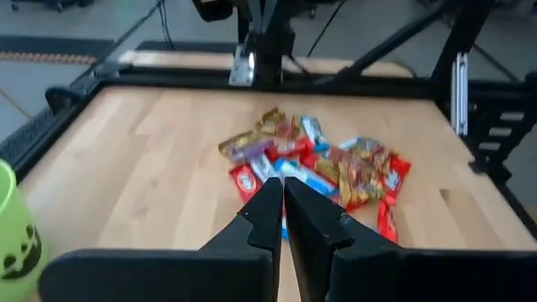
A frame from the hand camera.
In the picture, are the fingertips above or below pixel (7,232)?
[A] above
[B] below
A
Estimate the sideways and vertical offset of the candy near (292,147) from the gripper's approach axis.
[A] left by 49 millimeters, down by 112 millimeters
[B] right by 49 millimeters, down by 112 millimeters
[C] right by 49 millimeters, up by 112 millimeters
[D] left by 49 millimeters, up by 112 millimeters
B
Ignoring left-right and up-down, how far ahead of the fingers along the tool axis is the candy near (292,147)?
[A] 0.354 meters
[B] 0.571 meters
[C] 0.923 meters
A
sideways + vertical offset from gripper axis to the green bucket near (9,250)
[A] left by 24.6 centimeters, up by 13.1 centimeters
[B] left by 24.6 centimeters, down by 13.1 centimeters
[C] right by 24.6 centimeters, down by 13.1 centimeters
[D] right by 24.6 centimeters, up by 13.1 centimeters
B
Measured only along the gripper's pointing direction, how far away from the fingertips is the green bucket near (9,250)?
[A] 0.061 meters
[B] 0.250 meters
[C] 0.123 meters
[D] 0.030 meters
C
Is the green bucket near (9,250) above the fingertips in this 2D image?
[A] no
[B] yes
A
